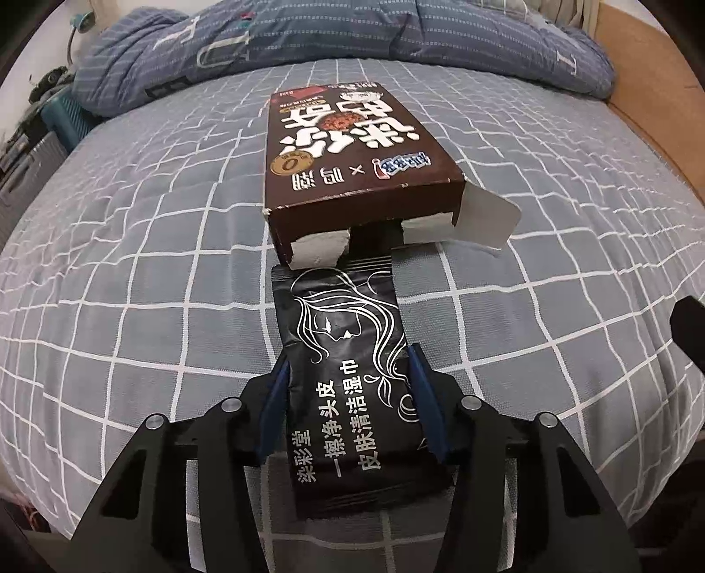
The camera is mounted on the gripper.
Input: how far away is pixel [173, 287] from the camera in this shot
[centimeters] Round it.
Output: Somewhere near 14 cm.
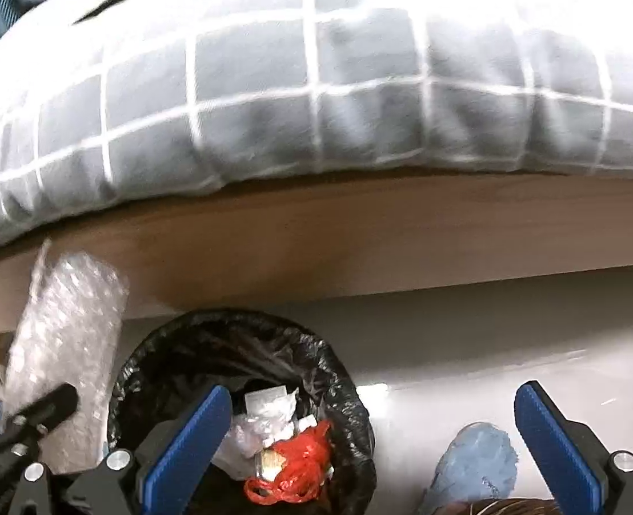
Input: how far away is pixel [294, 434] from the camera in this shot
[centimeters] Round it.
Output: Somewhere near 48 cm.
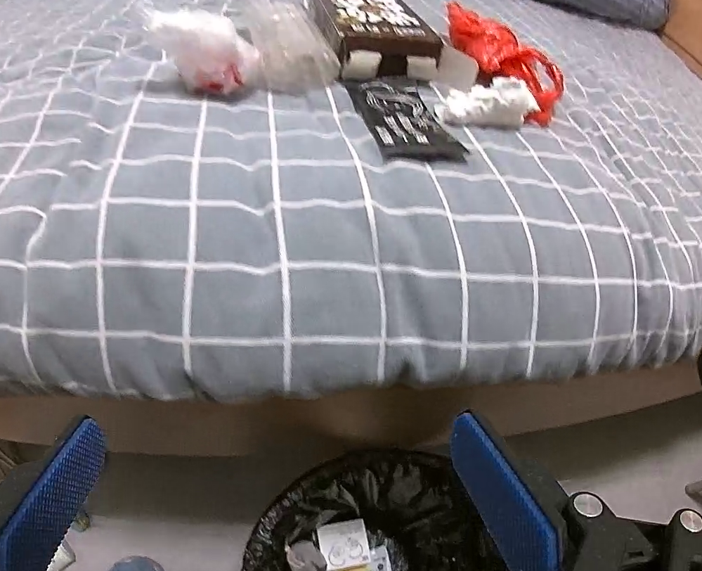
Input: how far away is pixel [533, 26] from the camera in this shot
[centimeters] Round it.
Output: Somewhere near 63 cm.
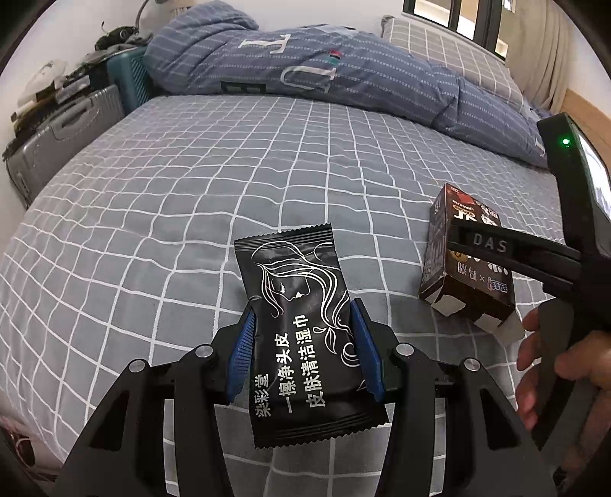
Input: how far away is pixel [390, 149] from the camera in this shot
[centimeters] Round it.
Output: Somewhere near 42 cm.
